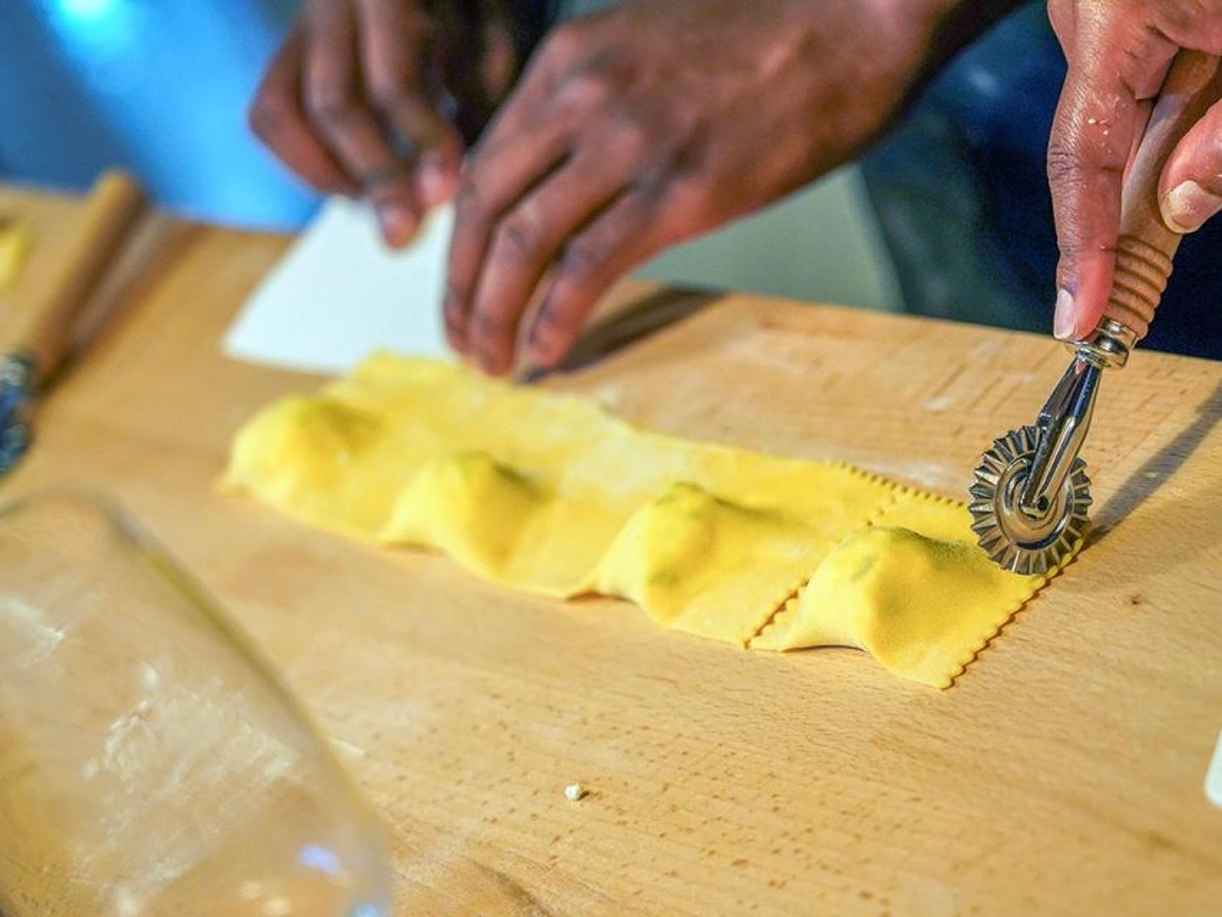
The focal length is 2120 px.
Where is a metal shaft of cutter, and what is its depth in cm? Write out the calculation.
Position in the image: (1072, 413)
Opposite edges: (1026, 513), (1113, 320)
Apparent size = sqrt((1113 - 1026)^2 + (513 - 320)^2) = 212 px
Physical size: about 5.1 cm
Depth = focal length * physical size / apparent size = 2120 * 5.1 / 212 = 51.0 cm
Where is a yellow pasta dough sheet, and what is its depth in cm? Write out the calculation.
Position in the image: (631, 515)
Opposite edges: (247, 423), (1014, 606)
Apparent size = sqrt((1014 - 247)^2 + (606 - 423)^2) = 789 px
Physical size: about 22.7 cm
Depth = focal length * physical size / apparent size = 2120 * 22.7 / 789 = 61.0 cm
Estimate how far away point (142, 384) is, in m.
0.804
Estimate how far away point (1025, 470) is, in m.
0.520
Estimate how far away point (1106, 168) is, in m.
0.514
